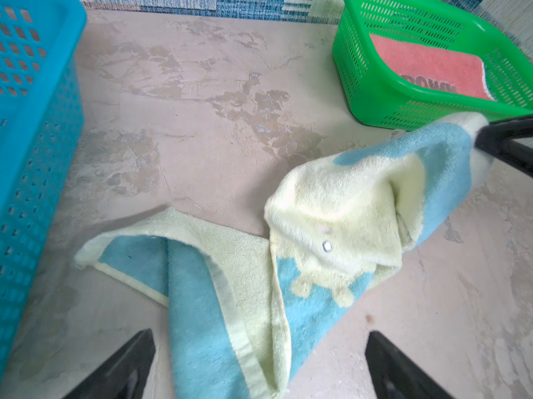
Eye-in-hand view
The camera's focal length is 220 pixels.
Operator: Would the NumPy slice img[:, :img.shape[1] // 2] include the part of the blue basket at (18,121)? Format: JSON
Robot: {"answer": "yes"}
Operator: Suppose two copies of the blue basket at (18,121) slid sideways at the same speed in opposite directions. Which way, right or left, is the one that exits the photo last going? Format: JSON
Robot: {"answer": "right"}
